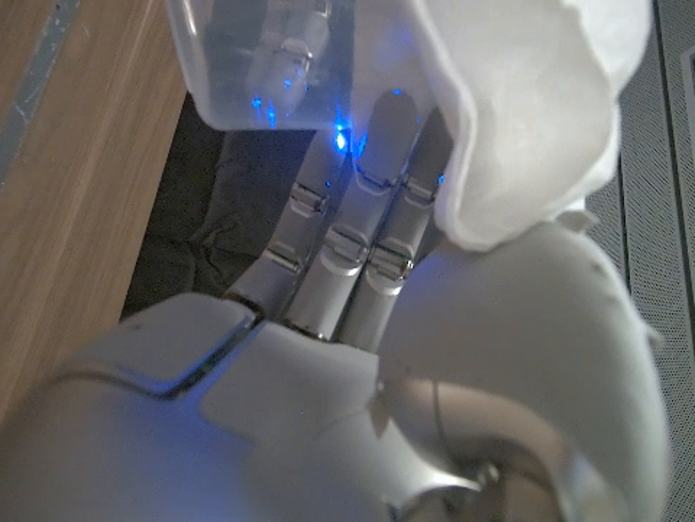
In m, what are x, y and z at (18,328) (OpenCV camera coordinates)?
(-0.267, 0.052, 0.290)

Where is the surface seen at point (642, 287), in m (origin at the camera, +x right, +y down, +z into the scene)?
(1.210, 0.101, 1.201)

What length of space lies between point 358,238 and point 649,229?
5.593 feet

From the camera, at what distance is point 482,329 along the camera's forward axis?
59 mm

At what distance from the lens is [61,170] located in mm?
307

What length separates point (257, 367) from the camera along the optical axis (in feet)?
0.227

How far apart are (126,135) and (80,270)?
0.150 meters

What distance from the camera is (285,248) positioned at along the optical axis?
110 mm

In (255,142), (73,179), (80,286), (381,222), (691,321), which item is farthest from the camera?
(691,321)

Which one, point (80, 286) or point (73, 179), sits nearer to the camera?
point (73, 179)

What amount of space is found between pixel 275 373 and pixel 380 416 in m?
0.023

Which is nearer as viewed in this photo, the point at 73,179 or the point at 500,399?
the point at 500,399

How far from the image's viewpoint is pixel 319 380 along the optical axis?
68mm

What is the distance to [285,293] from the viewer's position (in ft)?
0.342

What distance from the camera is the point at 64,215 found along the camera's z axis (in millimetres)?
321

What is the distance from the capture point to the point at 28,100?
0.855 ft

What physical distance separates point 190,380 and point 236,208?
0.508m

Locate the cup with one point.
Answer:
[265,58]
